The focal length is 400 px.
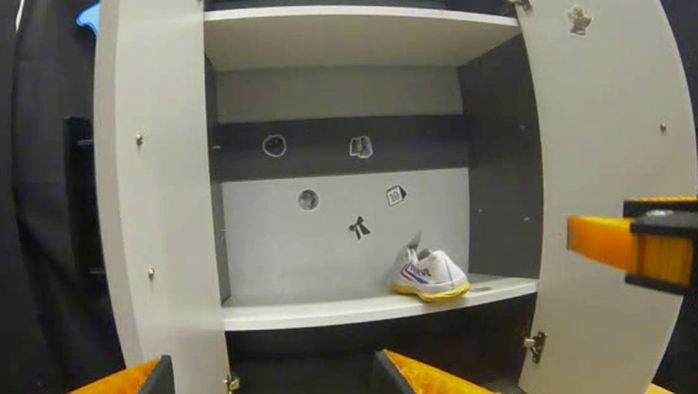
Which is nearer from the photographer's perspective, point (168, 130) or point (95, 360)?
point (168, 130)

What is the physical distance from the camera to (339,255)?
732 mm

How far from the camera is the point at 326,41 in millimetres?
548

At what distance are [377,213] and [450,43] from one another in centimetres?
36.9

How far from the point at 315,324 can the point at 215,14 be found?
450 millimetres

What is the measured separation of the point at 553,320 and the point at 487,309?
19.4 centimetres

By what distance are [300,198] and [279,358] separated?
34.2 centimetres

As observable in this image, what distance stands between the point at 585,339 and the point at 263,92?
0.679m

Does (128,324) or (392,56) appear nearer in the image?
(128,324)

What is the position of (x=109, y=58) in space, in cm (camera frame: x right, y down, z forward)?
(-13.5, -9.2, 18.3)

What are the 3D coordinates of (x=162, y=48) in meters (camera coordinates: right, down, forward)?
(-0.146, -0.137, 0.271)

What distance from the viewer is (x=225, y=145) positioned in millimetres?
673

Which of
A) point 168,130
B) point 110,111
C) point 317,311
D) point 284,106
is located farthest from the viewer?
point 284,106

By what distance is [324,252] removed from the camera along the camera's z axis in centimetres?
72.6

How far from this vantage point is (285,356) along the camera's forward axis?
67.7 cm

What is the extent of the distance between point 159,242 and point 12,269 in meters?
0.851

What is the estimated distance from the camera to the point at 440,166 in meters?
0.761

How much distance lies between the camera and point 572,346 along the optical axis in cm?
43.1

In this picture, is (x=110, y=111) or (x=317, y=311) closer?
(x=110, y=111)

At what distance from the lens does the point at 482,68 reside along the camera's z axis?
2.140ft

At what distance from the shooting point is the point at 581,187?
0.445 m

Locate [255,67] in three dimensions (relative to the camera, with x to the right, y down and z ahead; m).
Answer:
(-0.160, -0.264, 0.655)

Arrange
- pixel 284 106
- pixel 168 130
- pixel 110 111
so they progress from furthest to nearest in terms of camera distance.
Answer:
pixel 284 106 > pixel 168 130 > pixel 110 111
